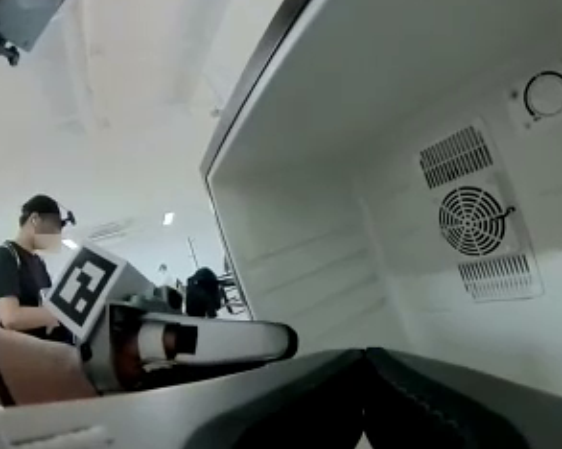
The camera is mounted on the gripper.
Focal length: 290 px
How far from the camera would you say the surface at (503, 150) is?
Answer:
~22.6 centimetres
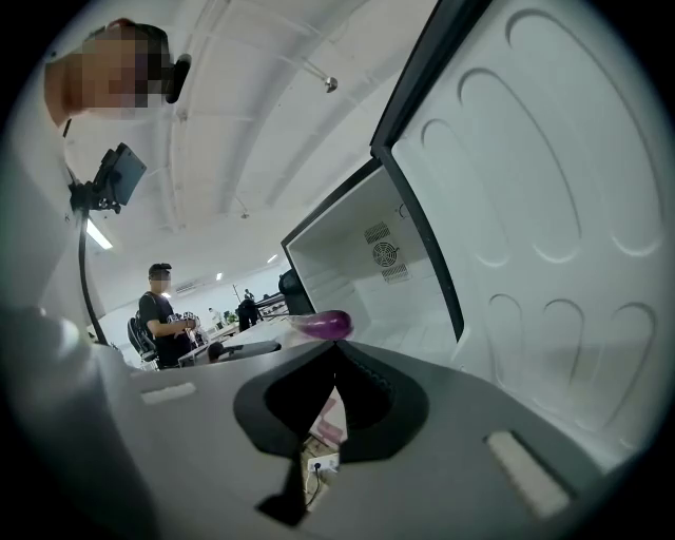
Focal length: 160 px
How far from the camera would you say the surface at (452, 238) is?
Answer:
~14.5 centimetres
